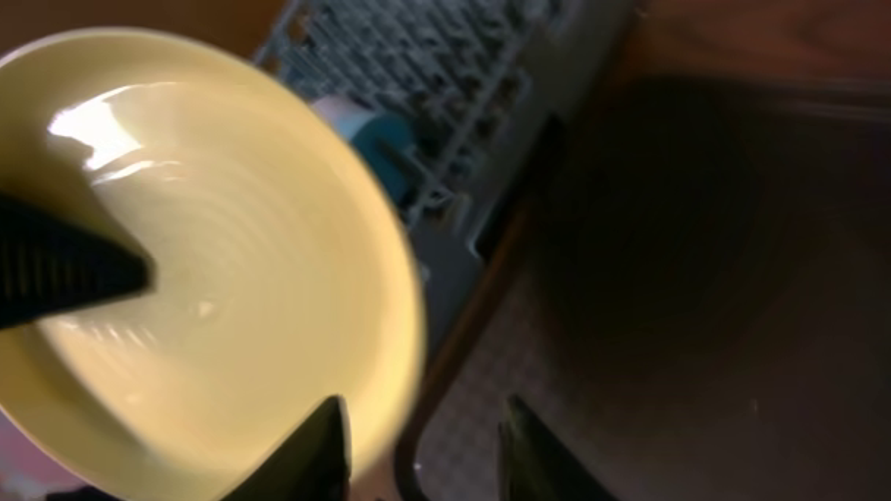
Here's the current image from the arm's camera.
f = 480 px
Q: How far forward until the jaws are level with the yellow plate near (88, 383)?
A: 92 mm
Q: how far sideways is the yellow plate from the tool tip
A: 144 mm left
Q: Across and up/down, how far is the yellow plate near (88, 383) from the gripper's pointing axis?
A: 144 mm left, 63 mm down
